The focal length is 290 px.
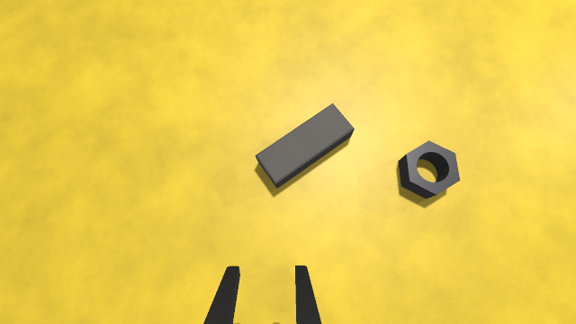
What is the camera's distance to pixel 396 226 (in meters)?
0.236

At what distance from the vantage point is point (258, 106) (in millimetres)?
271

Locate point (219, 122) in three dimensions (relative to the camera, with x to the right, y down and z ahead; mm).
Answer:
(-64, -36, 268)

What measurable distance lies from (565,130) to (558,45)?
88 millimetres

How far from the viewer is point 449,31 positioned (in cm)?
28.6

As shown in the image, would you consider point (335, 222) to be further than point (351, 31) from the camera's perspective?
No

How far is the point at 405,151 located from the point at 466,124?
6.2 centimetres

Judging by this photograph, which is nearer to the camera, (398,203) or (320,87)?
(398,203)

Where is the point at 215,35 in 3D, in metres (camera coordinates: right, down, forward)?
(-0.074, -0.129, 0.295)

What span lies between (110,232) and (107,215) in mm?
15

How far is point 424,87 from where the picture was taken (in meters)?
0.270

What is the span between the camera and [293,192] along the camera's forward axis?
247mm

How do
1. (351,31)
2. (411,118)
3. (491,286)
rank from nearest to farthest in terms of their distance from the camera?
(491,286), (411,118), (351,31)

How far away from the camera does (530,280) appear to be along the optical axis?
22.1 centimetres

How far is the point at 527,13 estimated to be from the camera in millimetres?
289

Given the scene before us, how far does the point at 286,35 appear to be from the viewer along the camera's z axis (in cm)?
29.2

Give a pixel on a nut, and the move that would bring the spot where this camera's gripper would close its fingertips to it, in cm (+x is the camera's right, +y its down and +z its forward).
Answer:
(437,160), offset (13.3, -4.7, 11.6)

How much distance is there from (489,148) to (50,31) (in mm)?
445

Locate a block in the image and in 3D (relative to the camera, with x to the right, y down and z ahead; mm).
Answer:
(304, 145), at (14, -14, 236)
